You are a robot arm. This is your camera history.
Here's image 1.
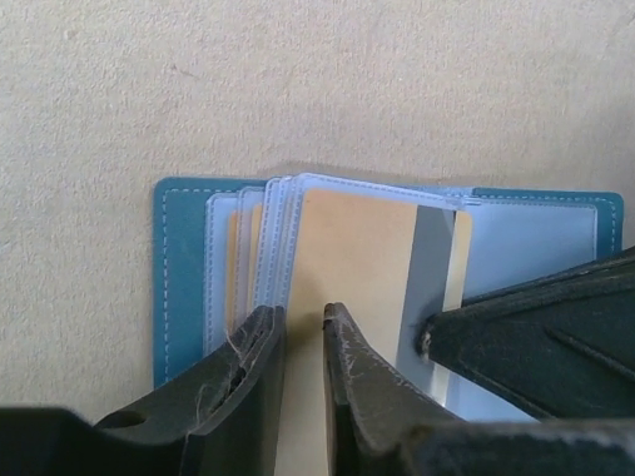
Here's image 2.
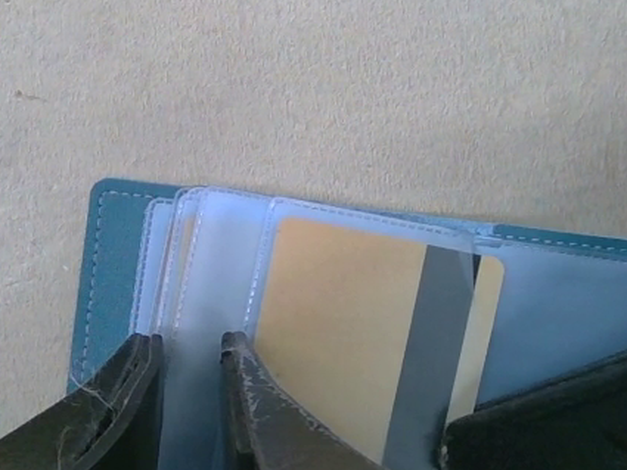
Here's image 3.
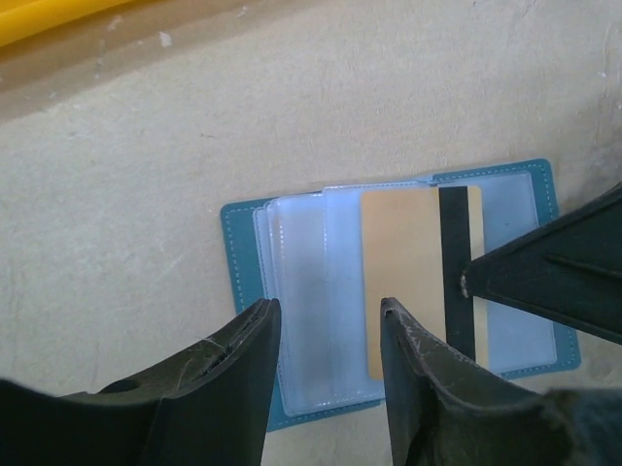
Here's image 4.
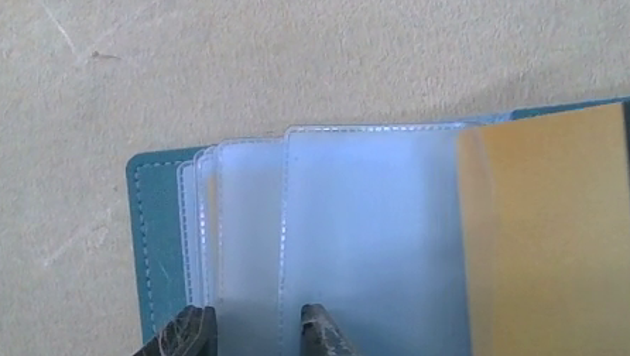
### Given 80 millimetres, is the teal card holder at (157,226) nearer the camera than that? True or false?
False

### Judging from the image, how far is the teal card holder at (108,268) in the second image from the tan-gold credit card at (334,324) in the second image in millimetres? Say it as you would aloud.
Fifty-eight millimetres

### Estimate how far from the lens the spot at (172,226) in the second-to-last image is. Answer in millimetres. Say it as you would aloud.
One hundred ninety-three millimetres

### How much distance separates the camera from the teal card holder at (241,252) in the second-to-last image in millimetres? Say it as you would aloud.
One hundred ninety-three millimetres

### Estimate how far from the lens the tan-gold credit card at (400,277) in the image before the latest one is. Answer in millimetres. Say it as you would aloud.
One hundred eighty-seven millimetres

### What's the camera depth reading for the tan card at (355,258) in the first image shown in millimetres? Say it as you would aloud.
One hundred sixty-four millimetres

